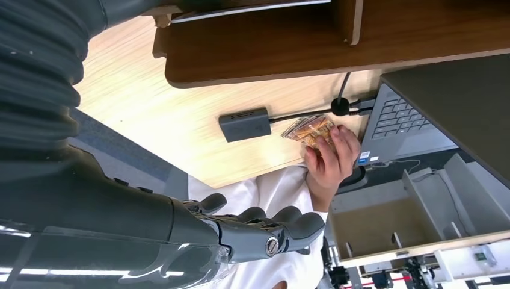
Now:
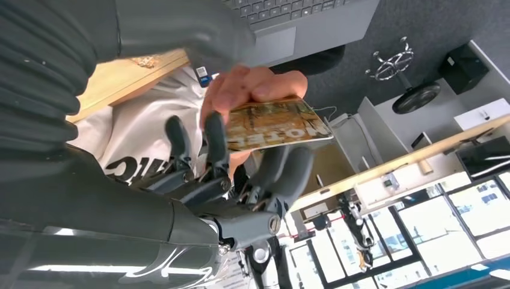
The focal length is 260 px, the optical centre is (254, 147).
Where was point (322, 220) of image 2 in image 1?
[384, 278]
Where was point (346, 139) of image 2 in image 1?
[429, 197]
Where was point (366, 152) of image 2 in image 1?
[453, 215]
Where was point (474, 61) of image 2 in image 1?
out of view
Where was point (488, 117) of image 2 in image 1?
out of view
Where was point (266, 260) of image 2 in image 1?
out of view
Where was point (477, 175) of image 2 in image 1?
out of view
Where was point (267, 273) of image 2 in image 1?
out of view
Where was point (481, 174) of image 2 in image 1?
out of view
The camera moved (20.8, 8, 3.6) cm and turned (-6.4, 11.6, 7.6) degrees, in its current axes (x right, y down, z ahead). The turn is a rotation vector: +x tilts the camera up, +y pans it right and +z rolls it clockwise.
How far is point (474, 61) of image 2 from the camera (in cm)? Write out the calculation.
Match in image 1: out of view, so can't triangulate
Depth ≈ 239.7 cm
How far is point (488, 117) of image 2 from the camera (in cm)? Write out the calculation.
Match in image 1: out of view, so can't triangulate
Depth ≈ 222.6 cm
